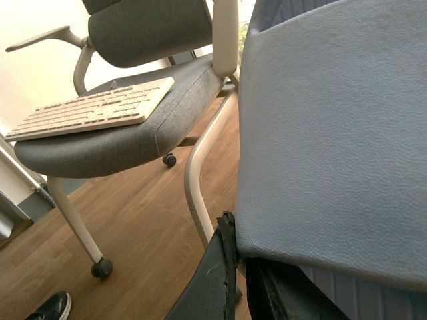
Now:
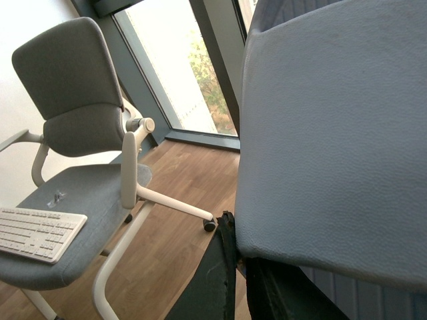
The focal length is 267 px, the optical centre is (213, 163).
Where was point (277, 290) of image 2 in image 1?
on the gripper
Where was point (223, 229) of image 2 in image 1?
on the gripper
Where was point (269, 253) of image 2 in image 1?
on the gripper
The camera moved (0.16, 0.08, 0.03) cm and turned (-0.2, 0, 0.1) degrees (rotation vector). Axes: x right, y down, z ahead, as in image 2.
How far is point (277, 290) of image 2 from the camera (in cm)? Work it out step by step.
Match in image 1: it moves with the camera, so can't triangulate
Depth by eye ≈ 6.2 cm
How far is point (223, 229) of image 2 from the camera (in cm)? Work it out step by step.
Match in image 1: it moves with the camera, so can't triangulate
Depth by eye ≈ 7.9 cm
